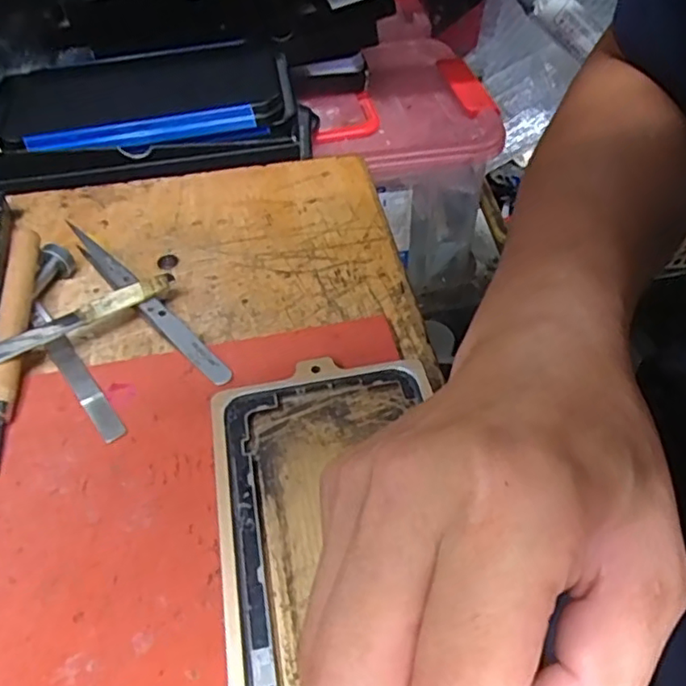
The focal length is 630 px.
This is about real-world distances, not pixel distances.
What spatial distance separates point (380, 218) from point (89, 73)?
0.229 meters

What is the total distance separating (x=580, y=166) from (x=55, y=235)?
26.9 centimetres

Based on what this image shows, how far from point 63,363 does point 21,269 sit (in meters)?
0.052

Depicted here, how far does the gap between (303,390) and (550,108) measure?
0.450 metres

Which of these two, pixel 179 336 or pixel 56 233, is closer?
pixel 179 336

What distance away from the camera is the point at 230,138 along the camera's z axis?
38.4 cm

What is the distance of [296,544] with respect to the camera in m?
0.208

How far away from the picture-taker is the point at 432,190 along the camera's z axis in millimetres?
475

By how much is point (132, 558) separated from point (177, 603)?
2.4cm

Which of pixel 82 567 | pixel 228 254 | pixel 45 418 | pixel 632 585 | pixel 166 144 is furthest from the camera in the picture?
pixel 166 144

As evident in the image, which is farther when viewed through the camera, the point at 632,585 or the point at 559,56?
the point at 559,56

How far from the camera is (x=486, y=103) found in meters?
0.482

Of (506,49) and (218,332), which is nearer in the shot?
(218,332)

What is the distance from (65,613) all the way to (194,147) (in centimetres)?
27.4

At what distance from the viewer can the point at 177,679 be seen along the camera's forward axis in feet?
0.601

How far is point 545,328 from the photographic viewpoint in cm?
19.7

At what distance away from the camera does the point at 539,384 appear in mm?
169

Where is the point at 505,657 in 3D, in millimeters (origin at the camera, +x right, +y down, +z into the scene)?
(32, 62, 123)

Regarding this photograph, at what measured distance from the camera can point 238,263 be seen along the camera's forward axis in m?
0.320

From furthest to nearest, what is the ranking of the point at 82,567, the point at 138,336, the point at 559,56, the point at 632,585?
the point at 559,56, the point at 138,336, the point at 82,567, the point at 632,585

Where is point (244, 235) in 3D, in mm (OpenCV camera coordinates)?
(-53, -58, 336)

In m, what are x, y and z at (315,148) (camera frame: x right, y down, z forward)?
(-0.021, -0.143, 0.461)

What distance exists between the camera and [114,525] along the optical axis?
0.715ft
